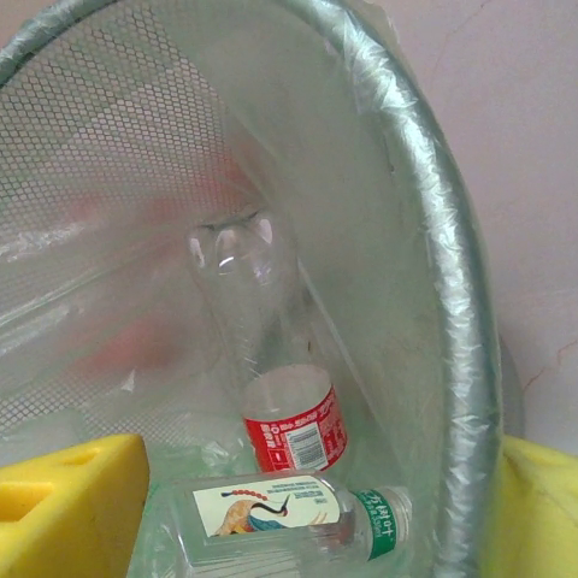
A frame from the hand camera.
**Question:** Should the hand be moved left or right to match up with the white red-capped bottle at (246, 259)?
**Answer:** left

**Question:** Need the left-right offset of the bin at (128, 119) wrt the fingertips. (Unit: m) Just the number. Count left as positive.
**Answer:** +0.08

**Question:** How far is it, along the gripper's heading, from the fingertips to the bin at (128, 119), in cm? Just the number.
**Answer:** 16

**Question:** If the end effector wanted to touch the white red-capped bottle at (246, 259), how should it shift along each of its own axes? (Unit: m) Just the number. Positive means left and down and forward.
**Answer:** +0.04, +0.03, +0.18

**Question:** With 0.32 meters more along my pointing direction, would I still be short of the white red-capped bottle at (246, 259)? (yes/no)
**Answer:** no

